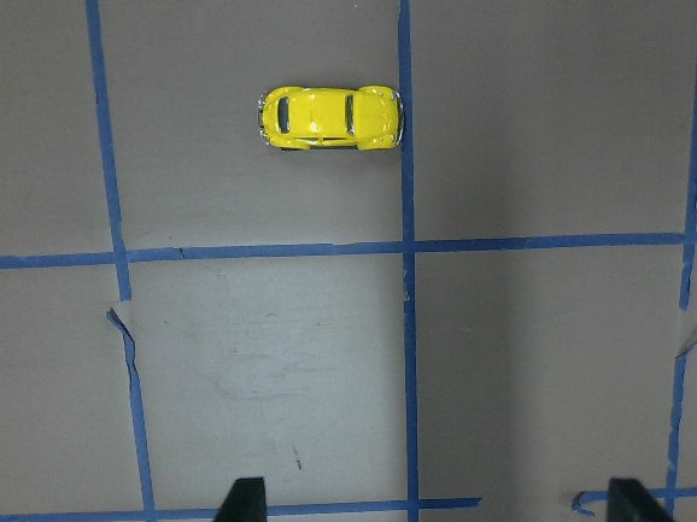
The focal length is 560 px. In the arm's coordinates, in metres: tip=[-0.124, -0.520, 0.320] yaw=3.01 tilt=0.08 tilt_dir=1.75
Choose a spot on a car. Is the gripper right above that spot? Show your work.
Car: at (298, 119)
Spot straight below the gripper: (394, 290)
Gap right in the picture: about -0.075 m
Gap up in the picture: about 0.139 m
Picture right, in the arm's axes = (cos(yaw), sin(yaw)) = (cos(3.01), sin(3.01)) = (-0.991, 0.131)
Picture up, in the arm's axes = (-sin(yaw), cos(yaw)) = (-0.131, -0.991)
Move = gap right * picture right + gap up * picture up = -0.075 * (-0.991, 0.131) + 0.139 * (-0.131, -0.991) = (0.056, -0.148) m
Target = tip + move = (-0.124, -0.520) + (0.056, -0.148) = (-0.068, -0.668) m
Distance to move = sqrt(0.056^2 + (-0.148)^2) = 0.158 m
Lined up (within 0.02 m)? 0.158 >= 0.02, so no
